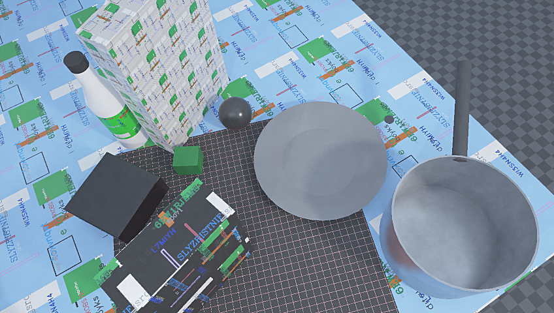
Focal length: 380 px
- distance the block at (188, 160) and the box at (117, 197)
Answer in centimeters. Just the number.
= 13.4
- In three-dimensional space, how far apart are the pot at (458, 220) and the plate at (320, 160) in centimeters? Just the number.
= 25.9
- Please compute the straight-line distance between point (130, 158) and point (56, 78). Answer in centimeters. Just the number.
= 29.0
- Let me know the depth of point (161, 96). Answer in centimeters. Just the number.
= 61.7
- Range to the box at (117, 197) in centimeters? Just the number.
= 64.7
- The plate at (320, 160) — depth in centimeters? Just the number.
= 71.3
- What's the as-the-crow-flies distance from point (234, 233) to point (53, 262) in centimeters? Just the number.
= 37.2
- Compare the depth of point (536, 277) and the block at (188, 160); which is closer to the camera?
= block at (188, 160)
